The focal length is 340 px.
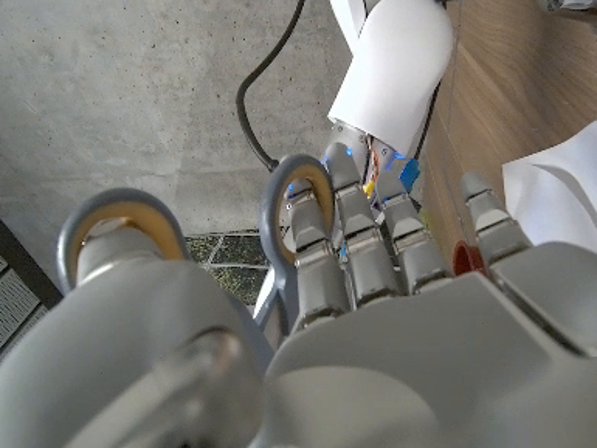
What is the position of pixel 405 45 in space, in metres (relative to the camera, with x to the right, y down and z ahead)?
(0.079, -0.120, 0.242)

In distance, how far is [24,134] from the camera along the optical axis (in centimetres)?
115.1

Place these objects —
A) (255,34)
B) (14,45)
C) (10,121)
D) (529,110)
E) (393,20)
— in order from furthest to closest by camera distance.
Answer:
(10,121) → (14,45) → (255,34) → (529,110) → (393,20)

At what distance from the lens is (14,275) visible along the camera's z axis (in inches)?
56.97

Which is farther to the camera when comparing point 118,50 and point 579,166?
point 118,50

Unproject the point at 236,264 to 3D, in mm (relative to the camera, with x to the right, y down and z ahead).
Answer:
(-178, 109, 1052)

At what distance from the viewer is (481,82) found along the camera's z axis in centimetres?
48.9

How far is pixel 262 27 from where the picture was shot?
85.1 cm

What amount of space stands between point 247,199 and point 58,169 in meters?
0.625

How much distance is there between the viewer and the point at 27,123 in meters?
1.125

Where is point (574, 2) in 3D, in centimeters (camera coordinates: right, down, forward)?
(19.3, -14.2, 21.8)

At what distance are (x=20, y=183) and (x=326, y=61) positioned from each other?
43.96 inches

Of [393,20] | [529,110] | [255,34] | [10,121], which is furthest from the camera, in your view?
[10,121]

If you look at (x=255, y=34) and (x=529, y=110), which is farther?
(x=255, y=34)

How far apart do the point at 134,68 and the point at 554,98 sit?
994mm

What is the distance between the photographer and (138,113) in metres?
1.046

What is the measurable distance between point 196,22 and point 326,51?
32.9 centimetres

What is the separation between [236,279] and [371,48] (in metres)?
0.826

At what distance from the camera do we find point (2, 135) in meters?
1.166

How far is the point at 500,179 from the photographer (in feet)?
1.425

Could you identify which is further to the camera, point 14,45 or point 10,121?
point 10,121

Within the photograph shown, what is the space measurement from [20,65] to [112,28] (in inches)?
12.20

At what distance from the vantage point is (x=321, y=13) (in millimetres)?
813
